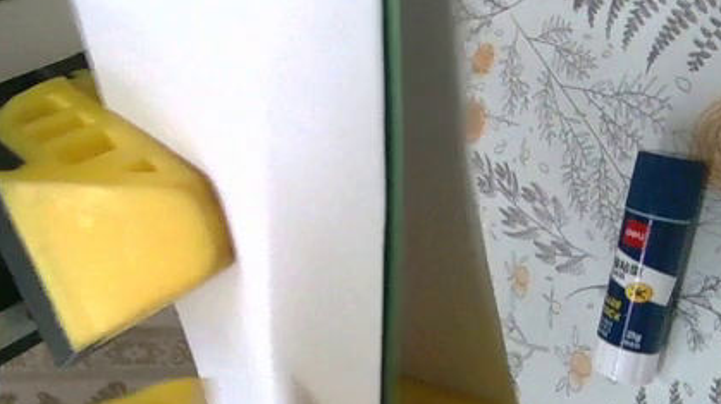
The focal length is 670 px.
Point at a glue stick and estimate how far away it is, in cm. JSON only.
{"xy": [670, 184], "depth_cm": 26.6}
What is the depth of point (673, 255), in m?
0.268
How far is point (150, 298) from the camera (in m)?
0.108
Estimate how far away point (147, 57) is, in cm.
10.2
